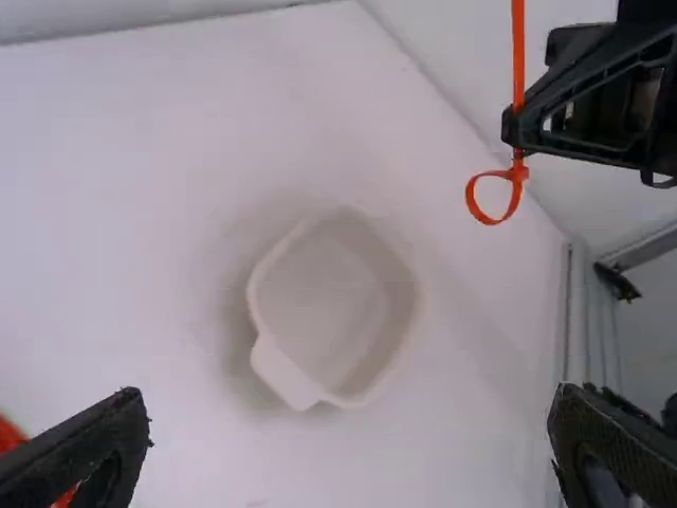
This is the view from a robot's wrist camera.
Prompt: gripper to the bowl at pixel column 251, row 307: go left or go right?
Options: right | left
Response: left

